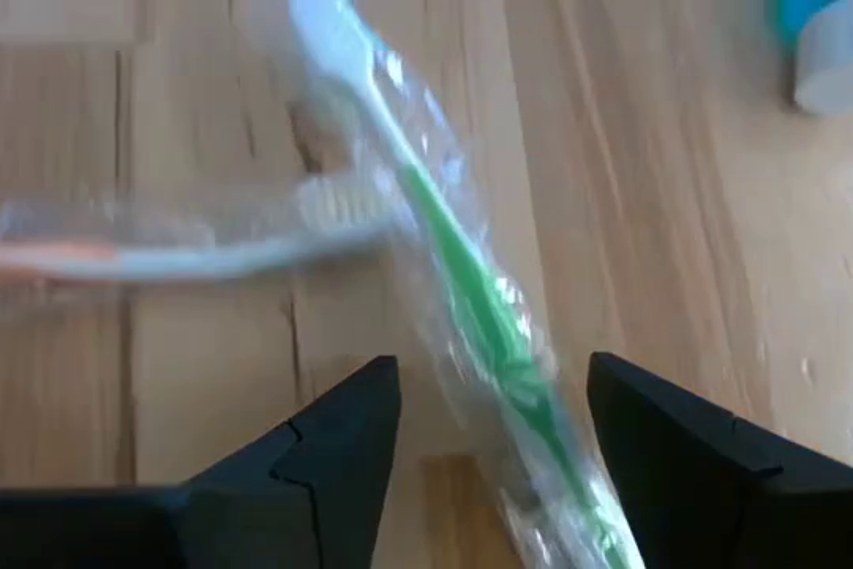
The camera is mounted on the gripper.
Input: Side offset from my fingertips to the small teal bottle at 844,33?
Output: 8.6 cm to the right.
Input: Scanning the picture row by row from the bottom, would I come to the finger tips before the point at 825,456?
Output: No.
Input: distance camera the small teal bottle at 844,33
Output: 12.4 cm.
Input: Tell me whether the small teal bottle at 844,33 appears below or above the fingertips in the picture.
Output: Above.
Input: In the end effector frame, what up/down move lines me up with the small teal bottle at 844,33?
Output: 7.0 cm up.
